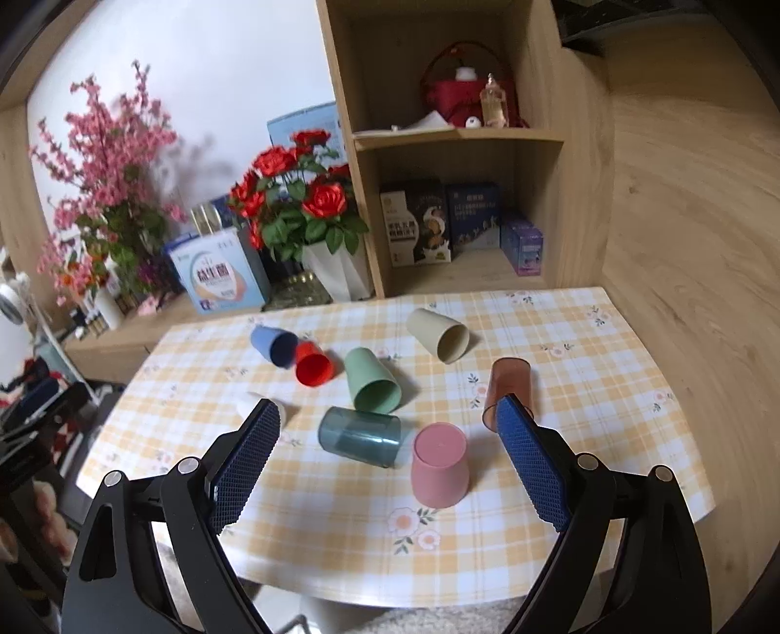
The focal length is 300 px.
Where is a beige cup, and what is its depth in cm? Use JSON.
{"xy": [439, 334], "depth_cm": 46.5}
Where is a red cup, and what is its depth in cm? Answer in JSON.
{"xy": [315, 365], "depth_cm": 51.3}
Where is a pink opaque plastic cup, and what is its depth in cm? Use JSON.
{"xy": [440, 466], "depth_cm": 25.7}
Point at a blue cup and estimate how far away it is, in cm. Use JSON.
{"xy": [274, 344], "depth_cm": 53.9}
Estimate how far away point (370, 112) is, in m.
0.67
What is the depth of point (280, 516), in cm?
31.9
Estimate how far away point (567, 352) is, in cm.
46.3
